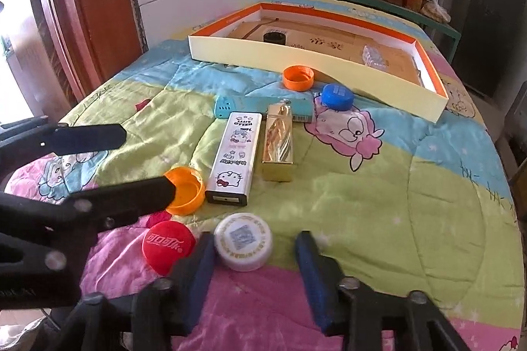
Distance, the teal box @ (256, 105) to the red cap @ (168, 245)?
Approximately 12.9cm

Q: distance between the blue cap @ (337, 96) and the white cap @ (243, 241)?
Approximately 15.3cm

is the white cap @ (243, 241) thinner than 1.4cm across
Yes or no?
No

Let me know whether the white Hello Kitty box @ (235, 159) exceeds 5cm in width. Yes or no?
No

Please compute the straight-line distance between the white Hello Kitty box @ (235, 159) and the gold box @ (278, 147).
Approximately 2.9cm

